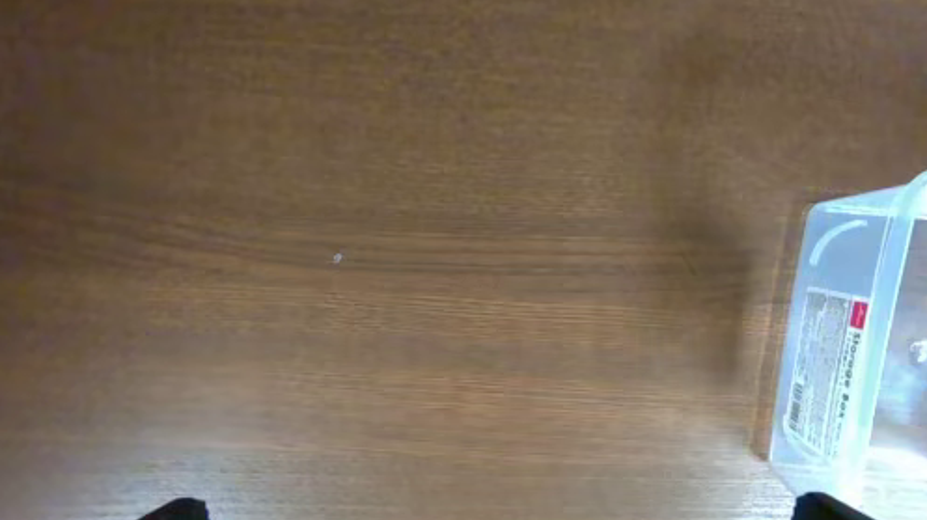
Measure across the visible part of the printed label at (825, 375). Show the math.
Real span ≈ 7.9 cm
Endpoints: (813, 451), (839, 293)
Span in pixels = √((839 − 813)² + (451 − 293)²) = 160 px
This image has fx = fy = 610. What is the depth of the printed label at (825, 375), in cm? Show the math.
Distance from the camera = focal length × real span ÷ span in pixels = 610 × 7.9 ÷ 160 = 30.1 cm
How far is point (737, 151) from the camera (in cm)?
34.2
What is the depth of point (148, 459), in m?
0.357
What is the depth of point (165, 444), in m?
0.356
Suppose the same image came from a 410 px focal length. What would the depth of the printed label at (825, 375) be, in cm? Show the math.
Distance from the camera = focal length × real span ÷ span in pixels = 410 × 7.9 ÷ 160 = 20.2 cm
